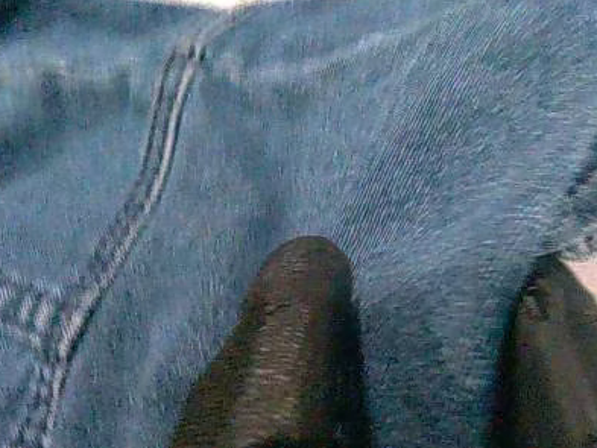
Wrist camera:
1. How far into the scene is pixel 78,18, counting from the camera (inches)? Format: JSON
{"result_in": 8.3}
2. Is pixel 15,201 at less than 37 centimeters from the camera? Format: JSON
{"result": true}
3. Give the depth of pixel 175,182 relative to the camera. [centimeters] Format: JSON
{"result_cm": 15.2}
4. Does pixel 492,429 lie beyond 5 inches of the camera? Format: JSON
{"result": false}
